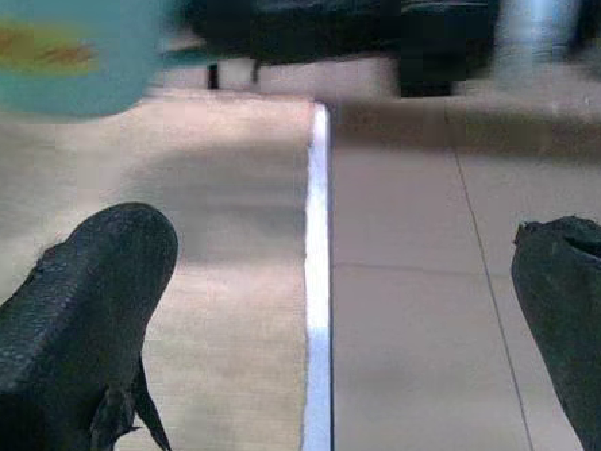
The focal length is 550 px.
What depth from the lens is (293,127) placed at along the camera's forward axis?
0.294 metres

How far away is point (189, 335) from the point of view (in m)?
0.212

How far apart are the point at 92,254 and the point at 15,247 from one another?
18.5cm

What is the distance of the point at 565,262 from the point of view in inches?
3.31

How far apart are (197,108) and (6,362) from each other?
258 millimetres

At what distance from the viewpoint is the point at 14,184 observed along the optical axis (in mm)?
260

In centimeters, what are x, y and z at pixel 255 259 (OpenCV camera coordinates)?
(-1.9, 1.5, 23.7)

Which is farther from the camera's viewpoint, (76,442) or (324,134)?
(324,134)

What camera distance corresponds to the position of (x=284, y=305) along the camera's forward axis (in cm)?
22.3

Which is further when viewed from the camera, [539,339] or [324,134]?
[324,134]

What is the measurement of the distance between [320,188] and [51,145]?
0.460ft

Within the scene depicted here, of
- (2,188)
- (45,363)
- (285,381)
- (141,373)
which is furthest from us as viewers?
(2,188)

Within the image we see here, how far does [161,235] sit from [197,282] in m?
0.133

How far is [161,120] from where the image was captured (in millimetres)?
294

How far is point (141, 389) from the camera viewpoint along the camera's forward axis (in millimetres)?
89

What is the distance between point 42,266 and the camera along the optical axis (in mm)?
72

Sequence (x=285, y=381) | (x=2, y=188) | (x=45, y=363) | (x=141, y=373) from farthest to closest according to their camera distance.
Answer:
(x=2, y=188)
(x=285, y=381)
(x=141, y=373)
(x=45, y=363)

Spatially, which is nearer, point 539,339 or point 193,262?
point 539,339

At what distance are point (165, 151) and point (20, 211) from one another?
73 millimetres

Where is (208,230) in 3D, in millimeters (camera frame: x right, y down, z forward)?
(-41, 2, 247)

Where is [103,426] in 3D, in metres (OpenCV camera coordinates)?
(-0.025, 0.026, 0.072)

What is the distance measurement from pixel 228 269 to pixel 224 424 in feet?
0.215

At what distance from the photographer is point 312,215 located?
25.6 centimetres
